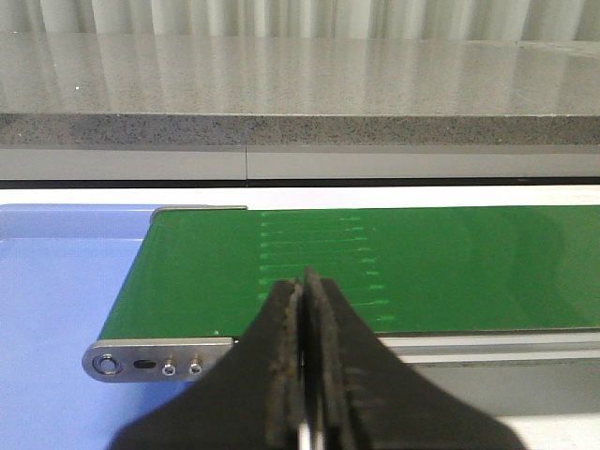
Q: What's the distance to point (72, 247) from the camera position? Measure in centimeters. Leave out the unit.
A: 45.4
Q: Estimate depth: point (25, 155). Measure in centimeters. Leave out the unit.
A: 56.3
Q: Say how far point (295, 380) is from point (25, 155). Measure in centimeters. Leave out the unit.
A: 59.5
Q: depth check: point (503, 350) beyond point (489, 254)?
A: No
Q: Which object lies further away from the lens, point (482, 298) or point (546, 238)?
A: point (546, 238)
